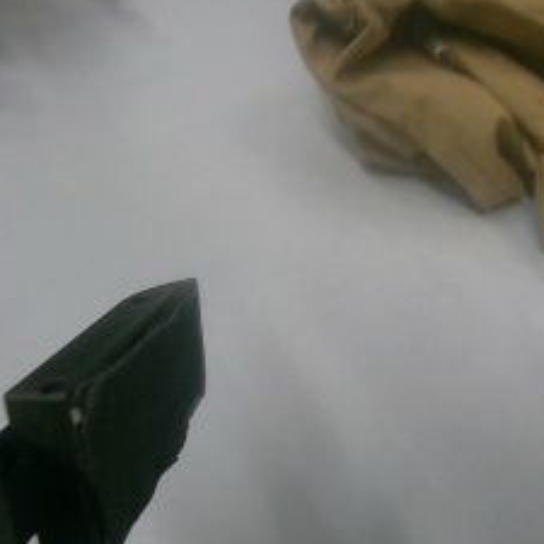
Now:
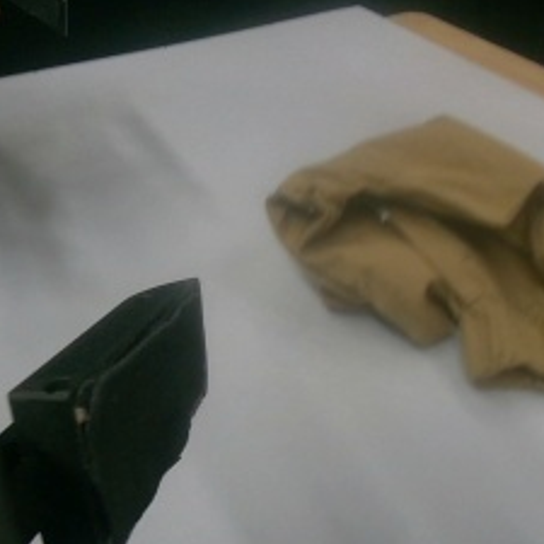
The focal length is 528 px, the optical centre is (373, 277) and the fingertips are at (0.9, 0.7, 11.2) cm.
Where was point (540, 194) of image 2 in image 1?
out of view
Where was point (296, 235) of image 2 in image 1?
[328, 62]
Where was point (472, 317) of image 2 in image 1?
out of view
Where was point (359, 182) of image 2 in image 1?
out of view
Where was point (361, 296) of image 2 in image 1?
[411, 139]
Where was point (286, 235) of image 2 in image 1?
[315, 61]
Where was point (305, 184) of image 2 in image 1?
out of view
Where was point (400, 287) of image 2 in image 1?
[462, 124]
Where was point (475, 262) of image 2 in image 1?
out of view
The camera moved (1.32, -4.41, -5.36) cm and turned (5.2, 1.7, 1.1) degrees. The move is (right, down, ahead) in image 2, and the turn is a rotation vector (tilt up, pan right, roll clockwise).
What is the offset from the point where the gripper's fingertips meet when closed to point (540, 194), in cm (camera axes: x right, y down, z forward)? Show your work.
Same point in image 1: out of view, so can't triangulate
Estimated depth ≈ 26.4 cm
Right of the camera = (x - centre x) * depth / focal length = (540 - 373) * 26.4 / 528 = 8.3 cm
Down from the camera = (y - centre y) * depth / focal length = (194 - 277) * 26.4 / 528 = -4.1 cm
Offset = (right, down, depth) - fingertips = (8.3, -4.1, 26.4) - (0.9, 0.7, 11.2) = (7.4, -4.8, 15.2) cm
If I closed now, would that point be between the fingertips? no
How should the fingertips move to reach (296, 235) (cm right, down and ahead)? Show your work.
Same point in image 1: (328, 62)
Lens distortion: small
Corrected for the turn = (328, 62) rotated by (-5.2, -1.7, -1.1) degrees = (310, 116)
Shift in y = 116 - 235 = -119 px
Pixels from centre = 116 - 277 = -161 px
Depth = (focal length * move down - pixels from centre * move ahead) / shift = (528 * (-4.41) - (-161) * (-5.36)) / (-119) = (-2328.48 - 862.96) / (-119) = -3191.44 / (-119) = 26.8 cm
Right of the camera = (x - centre x) * depth / focal length = (296 - 373) * 26.8 / 528 = -3.9 cm
Down from the camera = (y - centre y) * depth / focal length = (235 - 277) * 26.8 / 528 = -2.1 cm
Offset = (right, down, depth) - fingertips = (-3.9, -2.1, 26.8) - (0.9, 0.7, 11.2) = (-4.8, -2.8, 15.6) cm
If I closed now, would that point be between the fingertips? no
